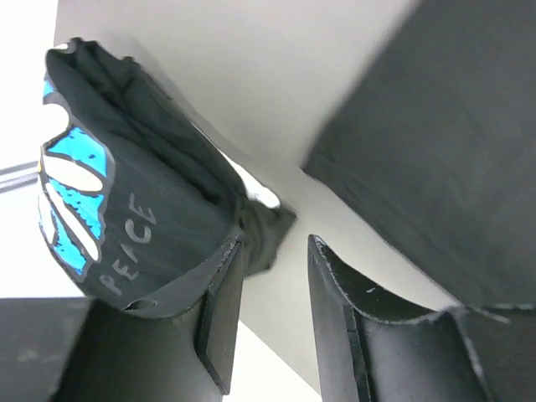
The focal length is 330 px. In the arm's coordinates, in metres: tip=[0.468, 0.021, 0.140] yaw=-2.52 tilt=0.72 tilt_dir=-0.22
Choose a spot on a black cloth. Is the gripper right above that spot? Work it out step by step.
Black cloth: pixel (427, 151)
Spot straight below the gripper: (354, 179)
Error right in the picture ≈ 0.046 m
Error up in the picture ≈ 0.025 m
Picture right, in the arm's axes = (cos(yaw), sin(yaw)) = (cos(-2.52), sin(-2.52)) = (-0.813, -0.582)
Picture up, in the arm's axes = (-sin(yaw), cos(yaw)) = (0.582, -0.813)
Move = error right × picture right + error up × picture up = 0.046 × (-0.813, -0.582) + 0.025 × (0.582, -0.813) = (-0.023, -0.047) m
Goal = tip + move = (0.468, 0.021) + (-0.023, -0.047) = (0.445, -0.026) m
Length of the move = √((-0.023)² + (-0.047)²) = 0.052 m
Lined up (within 0.02 m)? 0.052 ≥ 0.02, so no
